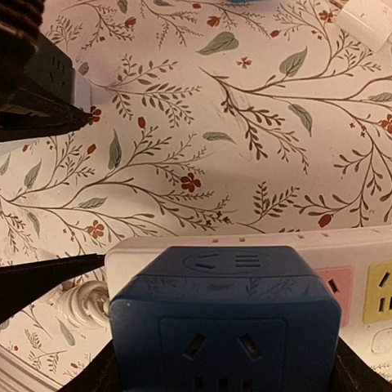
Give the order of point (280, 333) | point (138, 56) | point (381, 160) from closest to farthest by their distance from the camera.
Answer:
1. point (280, 333)
2. point (381, 160)
3. point (138, 56)

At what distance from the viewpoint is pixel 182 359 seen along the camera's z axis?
0.063 meters

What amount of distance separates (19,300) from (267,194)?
6.46 inches

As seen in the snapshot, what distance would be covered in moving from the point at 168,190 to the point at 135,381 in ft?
0.500

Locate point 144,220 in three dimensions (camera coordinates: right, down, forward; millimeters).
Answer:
(-39, 18, 211)

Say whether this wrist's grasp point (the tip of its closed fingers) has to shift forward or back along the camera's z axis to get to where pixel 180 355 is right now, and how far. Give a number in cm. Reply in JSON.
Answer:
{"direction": "back", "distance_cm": 3.1}

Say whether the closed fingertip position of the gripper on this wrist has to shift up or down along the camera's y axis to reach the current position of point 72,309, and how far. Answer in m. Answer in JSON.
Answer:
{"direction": "down", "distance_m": 0.022}

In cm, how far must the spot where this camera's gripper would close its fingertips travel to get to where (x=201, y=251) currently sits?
3.4

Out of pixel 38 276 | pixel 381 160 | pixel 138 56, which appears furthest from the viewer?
pixel 138 56

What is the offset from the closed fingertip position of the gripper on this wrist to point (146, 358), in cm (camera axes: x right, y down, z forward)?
(-2.4, -0.9, -2.9)

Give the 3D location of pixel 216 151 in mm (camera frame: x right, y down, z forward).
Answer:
(14, -32, 201)

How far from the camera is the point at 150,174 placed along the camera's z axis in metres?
0.210

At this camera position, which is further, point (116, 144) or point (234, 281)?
point (116, 144)

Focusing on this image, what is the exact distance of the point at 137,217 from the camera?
21.2 centimetres

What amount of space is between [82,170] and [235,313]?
7.86 inches

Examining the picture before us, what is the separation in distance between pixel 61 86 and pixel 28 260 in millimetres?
166

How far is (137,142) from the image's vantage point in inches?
8.39

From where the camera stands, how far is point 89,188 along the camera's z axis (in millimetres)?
221

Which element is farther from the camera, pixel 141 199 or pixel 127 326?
pixel 141 199

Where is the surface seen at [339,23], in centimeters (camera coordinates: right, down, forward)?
(11.3, -14.1, 17.4)

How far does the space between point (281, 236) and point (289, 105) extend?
0.357 feet

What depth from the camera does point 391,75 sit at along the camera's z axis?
17.3 cm

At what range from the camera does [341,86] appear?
0.597ft

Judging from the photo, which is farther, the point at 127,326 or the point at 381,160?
the point at 381,160

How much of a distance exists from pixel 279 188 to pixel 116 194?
0.125 m

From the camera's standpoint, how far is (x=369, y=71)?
0.177m

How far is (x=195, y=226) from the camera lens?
203 millimetres
